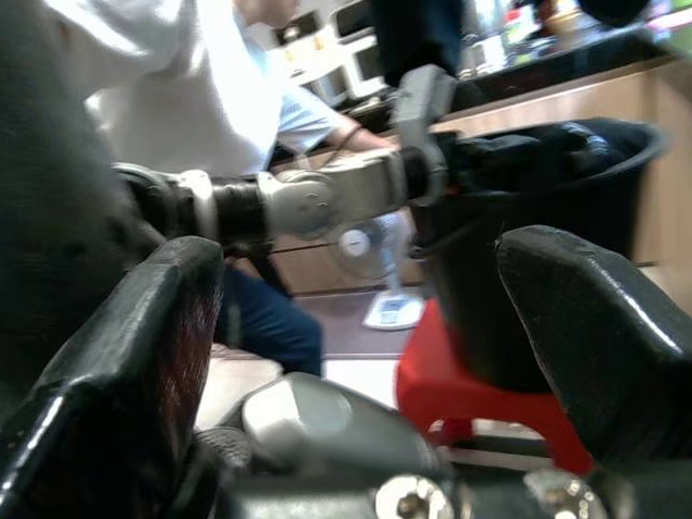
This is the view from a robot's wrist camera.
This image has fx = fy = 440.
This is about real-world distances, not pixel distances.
What is the Euclidean distance between the point at x=159, y=175 and the point at x=440, y=171?

About 216 mm

What is the Euclidean distance between the point at x=200, y=469 and the point at x=165, y=246?

About 42 mm

What is the Euclidean distance between the point at x=184, y=243 and the point at x=317, y=120?

About 953 mm

Hey, which is nearer the camera, the point at x=200, y=469 or the point at x=159, y=175?

The point at x=200, y=469

Find the difference in distance from the camera, the point at x=317, y=120 versus the point at x=184, y=243.

About 900 mm

how far past the point at x=165, y=246 is the point at x=440, y=171, depth-wise

About 277 mm

